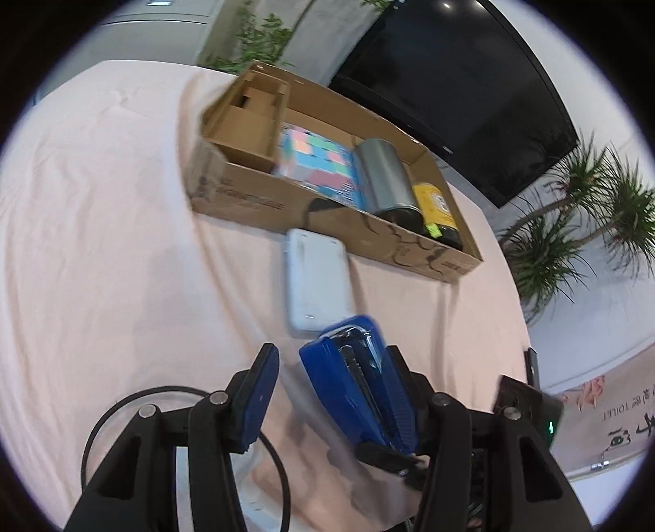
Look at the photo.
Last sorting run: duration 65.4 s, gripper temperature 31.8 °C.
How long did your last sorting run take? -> 65.4 s
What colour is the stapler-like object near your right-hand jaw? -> It is blue.
At what distance from the camera does the white rectangular case at pixel 317,286 appear? -> 24.1 cm
How far would I have to move to get from the white rectangular case at pixel 317,286 to the grey metal can at pixel 384,179 in a straight line? -> 17.2 cm
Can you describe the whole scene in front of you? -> You are looking at a table covered with a pale cloth, with your dark gripper jaws at the bottom of the view. An open box holding several items sits on the far side, with a couple of smaller objects nearer to you. Behind the table there are green plants and a large dark screen.
Kindly provide the distance between the yellow-labelled can at pixel 436,209 and the small cardboard insert at pixel 250,127. -> 27.4 cm
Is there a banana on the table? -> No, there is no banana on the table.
